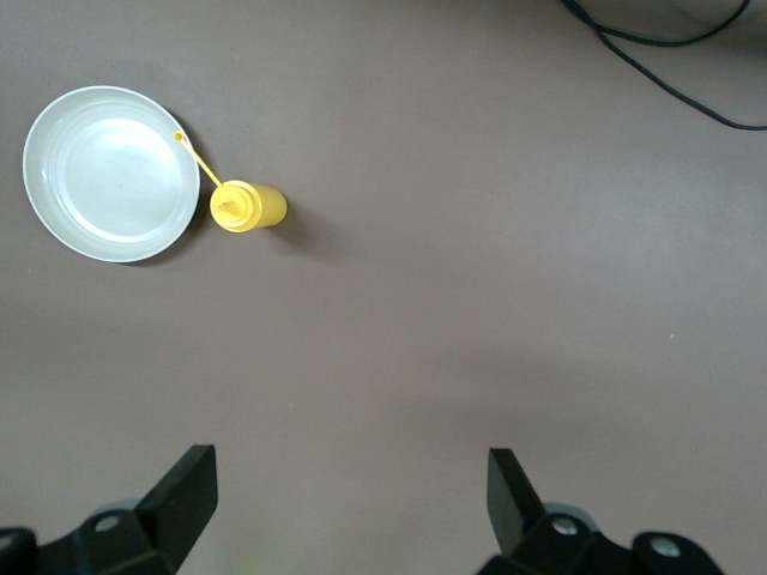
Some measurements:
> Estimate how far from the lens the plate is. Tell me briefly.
Approximately 21.7 inches.
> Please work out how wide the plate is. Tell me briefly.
Probably around 7.7 inches.
